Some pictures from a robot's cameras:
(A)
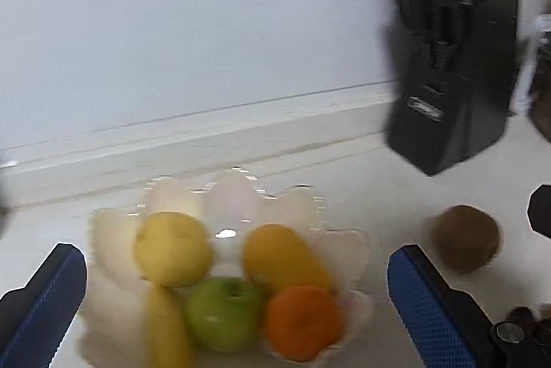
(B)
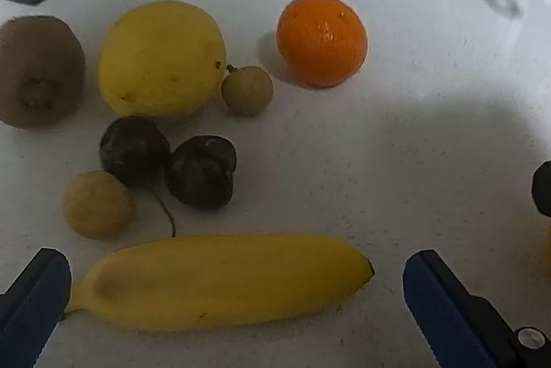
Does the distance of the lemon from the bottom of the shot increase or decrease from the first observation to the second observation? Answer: Increase
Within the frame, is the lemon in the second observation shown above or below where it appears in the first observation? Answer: Above
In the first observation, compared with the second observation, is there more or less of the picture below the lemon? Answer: Less
